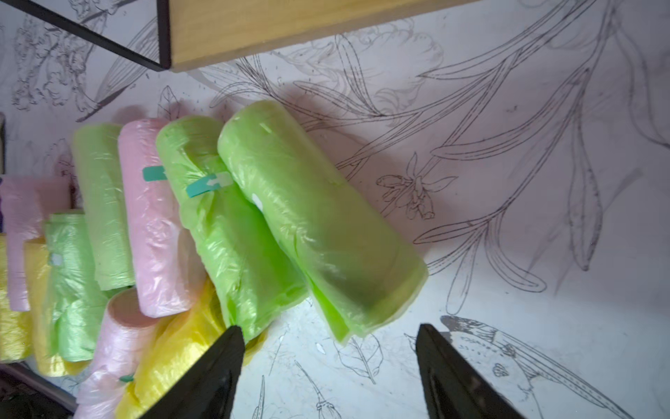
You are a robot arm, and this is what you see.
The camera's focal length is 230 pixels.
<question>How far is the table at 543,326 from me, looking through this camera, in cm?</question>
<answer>13.0cm</answer>
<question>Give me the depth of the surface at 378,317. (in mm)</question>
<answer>111mm</answer>
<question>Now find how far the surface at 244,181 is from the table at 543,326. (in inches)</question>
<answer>7.3in</answer>
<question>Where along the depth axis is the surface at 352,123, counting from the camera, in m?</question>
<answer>0.162m</answer>
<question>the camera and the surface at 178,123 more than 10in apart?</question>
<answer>no</answer>
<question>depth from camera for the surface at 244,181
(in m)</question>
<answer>0.138m</answer>
